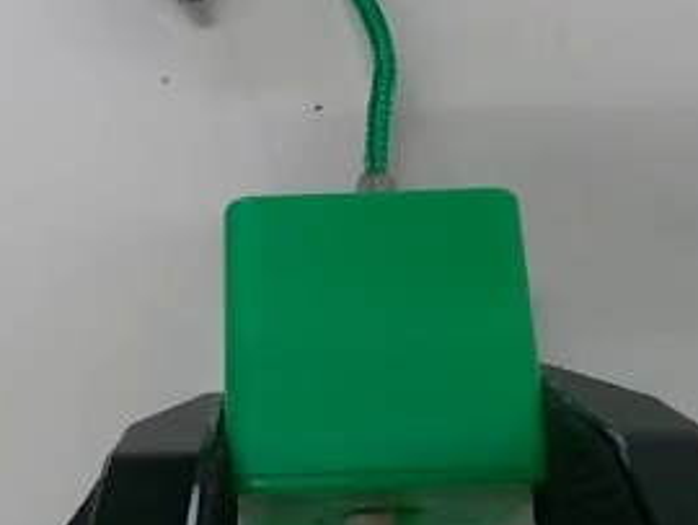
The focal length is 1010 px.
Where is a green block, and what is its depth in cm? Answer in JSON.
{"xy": [381, 363], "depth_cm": 8.6}
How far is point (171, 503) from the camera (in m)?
0.073
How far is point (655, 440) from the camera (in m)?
0.075
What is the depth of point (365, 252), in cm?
9.0
